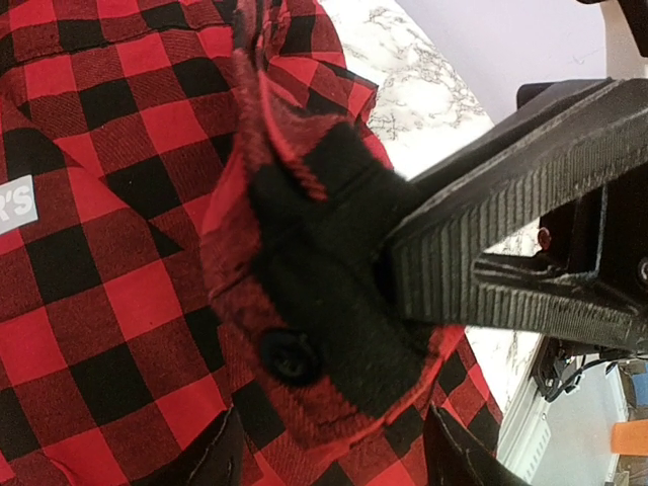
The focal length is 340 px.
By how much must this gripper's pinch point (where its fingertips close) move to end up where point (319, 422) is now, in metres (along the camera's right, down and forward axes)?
(-0.003, -0.019, -0.032)

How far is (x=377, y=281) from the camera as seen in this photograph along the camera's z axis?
5.5 cm

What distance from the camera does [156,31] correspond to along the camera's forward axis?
0.22 m

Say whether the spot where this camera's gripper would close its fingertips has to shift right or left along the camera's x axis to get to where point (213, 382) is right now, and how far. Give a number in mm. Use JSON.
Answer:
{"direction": "left", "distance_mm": 68}

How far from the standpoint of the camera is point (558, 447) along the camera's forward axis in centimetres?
36.2

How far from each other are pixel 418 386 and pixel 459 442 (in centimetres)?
2.1

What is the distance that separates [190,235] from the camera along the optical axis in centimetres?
20.5

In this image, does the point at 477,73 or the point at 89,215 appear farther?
the point at 477,73

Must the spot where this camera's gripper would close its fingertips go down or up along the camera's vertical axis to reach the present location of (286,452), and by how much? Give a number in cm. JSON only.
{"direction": "down", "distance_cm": 7.7}

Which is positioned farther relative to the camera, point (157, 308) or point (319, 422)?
point (157, 308)

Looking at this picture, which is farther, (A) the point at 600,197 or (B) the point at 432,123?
(B) the point at 432,123

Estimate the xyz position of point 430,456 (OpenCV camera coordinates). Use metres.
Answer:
(0.029, 0.059, 0.083)

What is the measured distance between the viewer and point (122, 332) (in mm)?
161

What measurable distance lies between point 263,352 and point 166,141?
0.21 m

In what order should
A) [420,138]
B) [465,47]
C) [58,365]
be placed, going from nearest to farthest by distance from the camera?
[58,365] → [420,138] → [465,47]

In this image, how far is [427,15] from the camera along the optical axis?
1.609 feet

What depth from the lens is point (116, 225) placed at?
170mm

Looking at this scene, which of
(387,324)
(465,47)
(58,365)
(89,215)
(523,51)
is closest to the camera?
(387,324)

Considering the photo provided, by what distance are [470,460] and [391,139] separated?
1.038 feet

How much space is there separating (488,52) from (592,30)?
0.601 feet

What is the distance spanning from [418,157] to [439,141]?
0.187 feet

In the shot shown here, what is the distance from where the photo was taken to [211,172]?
0.734 ft

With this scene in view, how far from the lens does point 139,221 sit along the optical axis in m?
0.18

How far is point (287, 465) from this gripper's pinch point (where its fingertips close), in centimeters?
13.2

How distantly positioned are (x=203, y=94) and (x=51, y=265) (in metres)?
0.17

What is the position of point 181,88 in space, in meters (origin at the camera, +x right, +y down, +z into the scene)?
(-0.114, -0.124, 0.227)

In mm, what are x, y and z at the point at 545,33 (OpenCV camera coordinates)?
(332, -333, 382)
